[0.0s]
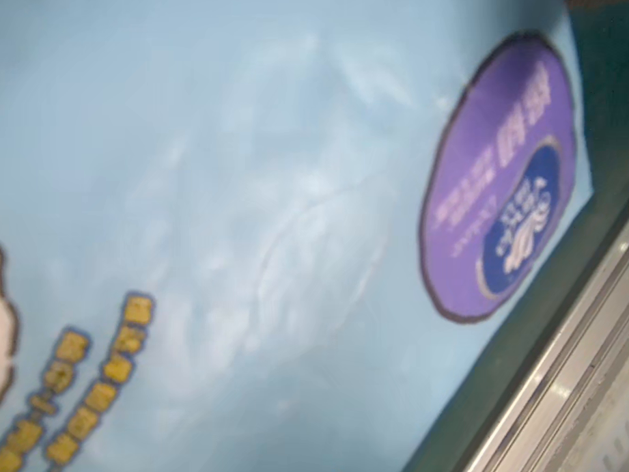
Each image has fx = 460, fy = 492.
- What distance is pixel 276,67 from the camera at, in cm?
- That's 5.4cm.
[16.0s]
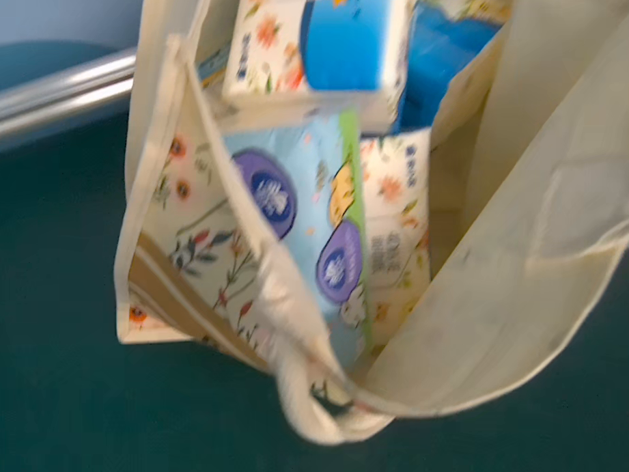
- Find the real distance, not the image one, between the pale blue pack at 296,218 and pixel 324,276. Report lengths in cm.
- That's roughly 3.2cm.
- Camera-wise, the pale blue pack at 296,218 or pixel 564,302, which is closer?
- Pixel 564,302 is in front.
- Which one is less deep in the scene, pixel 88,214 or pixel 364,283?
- The nearer one is pixel 364,283.
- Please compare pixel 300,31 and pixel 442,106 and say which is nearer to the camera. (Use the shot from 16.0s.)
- Pixel 300,31 is closer.
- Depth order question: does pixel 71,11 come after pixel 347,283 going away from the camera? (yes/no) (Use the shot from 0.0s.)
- No.
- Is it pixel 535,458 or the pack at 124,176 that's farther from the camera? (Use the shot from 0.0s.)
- Probably pixel 535,458.
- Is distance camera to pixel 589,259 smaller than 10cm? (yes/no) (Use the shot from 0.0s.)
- No.
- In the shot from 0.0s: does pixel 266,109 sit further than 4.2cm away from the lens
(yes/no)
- Yes.
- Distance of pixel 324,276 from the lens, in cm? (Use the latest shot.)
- Approximately 22.4cm.
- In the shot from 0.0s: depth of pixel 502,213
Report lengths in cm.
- 8.1cm from the camera.
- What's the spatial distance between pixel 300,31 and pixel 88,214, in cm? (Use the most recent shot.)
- Estimated: 31.6cm.
